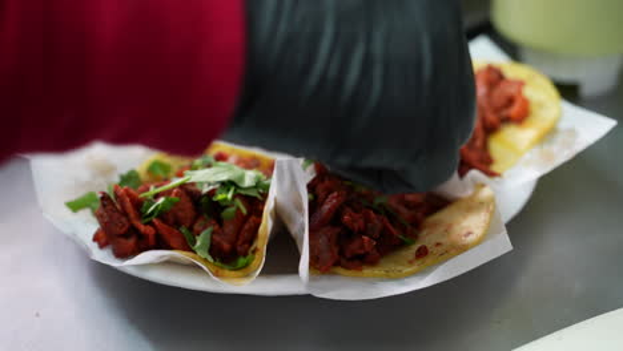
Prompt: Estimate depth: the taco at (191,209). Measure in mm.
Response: Maybe 554 mm.

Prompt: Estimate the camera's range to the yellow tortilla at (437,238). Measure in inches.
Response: Looks like 21.7 in.

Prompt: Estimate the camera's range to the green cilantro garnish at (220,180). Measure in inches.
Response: Estimated at 21.9 in.

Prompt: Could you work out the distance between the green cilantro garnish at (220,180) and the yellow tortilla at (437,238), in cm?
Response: roughly 11.1 cm

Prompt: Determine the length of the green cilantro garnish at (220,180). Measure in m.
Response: Approximately 0.064 m.

